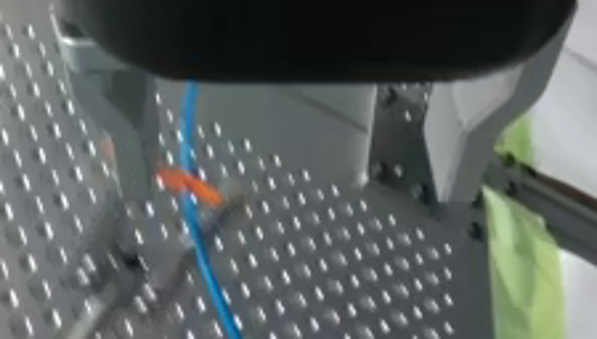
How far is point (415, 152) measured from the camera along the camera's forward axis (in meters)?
0.545

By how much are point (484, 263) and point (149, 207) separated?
0.221 m

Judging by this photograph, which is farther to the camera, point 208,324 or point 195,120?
point 195,120

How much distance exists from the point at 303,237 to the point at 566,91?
370 mm

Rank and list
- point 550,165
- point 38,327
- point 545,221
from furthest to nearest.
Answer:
1. point 550,165
2. point 545,221
3. point 38,327

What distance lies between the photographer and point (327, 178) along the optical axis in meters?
0.490

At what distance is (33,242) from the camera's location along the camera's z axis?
1.185 feet

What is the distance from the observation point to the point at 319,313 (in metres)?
0.420

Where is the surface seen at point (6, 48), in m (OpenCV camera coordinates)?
(-0.158, -0.066, 0.426)

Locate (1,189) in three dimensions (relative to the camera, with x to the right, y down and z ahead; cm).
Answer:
(-14.0, 1.0, 37.2)

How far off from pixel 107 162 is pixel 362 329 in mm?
159

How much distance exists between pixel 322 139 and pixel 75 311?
0.697 ft

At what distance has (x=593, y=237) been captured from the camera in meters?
0.607

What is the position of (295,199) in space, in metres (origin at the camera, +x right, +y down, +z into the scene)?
(-0.002, 0.018, 0.465)

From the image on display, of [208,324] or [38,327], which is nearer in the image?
[38,327]

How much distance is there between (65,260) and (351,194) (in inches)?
7.50

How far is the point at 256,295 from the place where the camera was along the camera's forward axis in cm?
40.7

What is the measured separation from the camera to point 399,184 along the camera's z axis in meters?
0.515

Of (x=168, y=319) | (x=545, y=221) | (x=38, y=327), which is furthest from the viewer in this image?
(x=545, y=221)

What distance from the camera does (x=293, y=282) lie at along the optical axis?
424 millimetres

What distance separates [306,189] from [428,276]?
88 mm

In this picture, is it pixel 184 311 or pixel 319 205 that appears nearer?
pixel 184 311

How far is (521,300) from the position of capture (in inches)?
19.88
